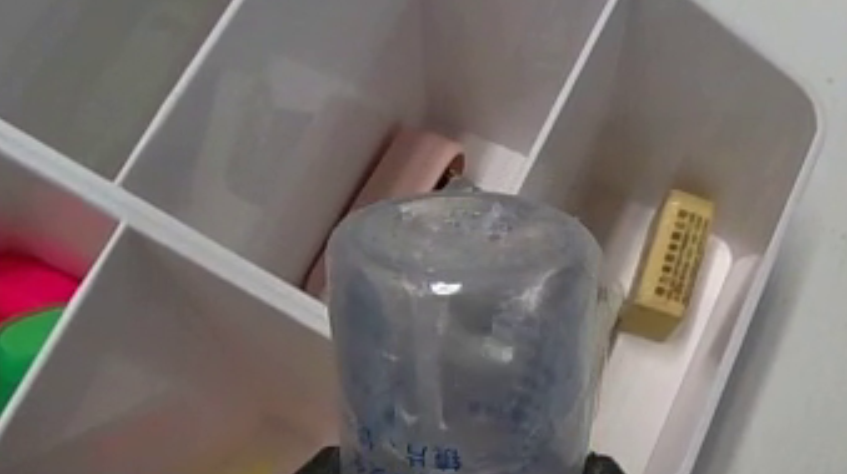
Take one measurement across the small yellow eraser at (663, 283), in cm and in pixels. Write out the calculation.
Actual size: about 3.6 cm
Edge pixels: (646, 334), (694, 195)
Size in pixels = sqrt((694 - 646)^2 + (334 - 195)^2) = 147 px
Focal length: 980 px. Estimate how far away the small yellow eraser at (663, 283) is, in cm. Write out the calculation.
Distance = focal length * actual size / size in pixels = 980 * 3.6 / 147 = 24.0 cm
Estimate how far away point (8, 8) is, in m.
0.170
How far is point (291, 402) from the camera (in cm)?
21.5
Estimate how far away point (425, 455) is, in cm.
12.4
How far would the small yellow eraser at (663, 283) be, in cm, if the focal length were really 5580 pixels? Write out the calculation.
Distance = focal length * actual size / size in pixels = 5580 * 3.6 / 147 = 136.7 cm
